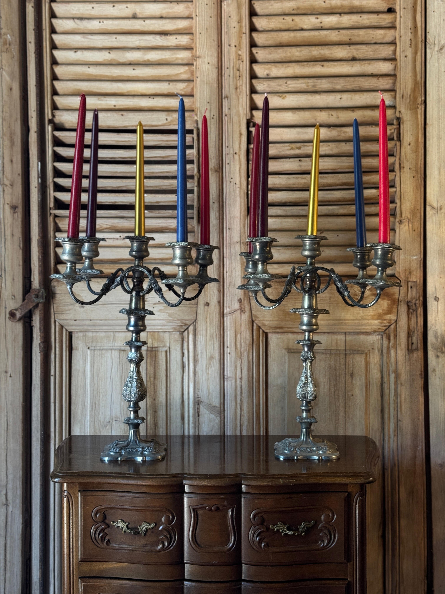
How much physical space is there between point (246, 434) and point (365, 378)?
40 centimetres

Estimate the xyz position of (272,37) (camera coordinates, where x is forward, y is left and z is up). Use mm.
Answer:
(1584, -148, 774)

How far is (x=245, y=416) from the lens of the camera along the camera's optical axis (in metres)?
1.60

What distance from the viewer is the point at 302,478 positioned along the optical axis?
114 centimetres

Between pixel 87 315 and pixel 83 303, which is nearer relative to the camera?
pixel 83 303

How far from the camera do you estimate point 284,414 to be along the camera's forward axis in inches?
63.2

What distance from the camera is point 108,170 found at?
159cm

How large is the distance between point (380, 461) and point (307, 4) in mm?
1380

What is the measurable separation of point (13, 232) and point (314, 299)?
93 centimetres

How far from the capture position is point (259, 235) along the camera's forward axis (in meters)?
1.24

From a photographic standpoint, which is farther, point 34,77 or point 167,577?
point 34,77

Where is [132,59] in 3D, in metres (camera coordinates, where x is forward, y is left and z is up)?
(1.61, 0.27, 0.72)

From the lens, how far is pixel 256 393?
160 centimetres

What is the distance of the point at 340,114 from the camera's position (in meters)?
1.58

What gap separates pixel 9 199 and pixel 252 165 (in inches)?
29.7

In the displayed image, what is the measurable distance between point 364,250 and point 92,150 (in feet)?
2.33

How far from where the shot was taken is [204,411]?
63.5 inches

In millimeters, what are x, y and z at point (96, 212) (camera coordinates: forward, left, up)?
(1535, 364, 246)

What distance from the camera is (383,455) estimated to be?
1579 mm

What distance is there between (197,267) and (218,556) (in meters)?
0.83

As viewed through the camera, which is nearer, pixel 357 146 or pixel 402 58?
pixel 357 146
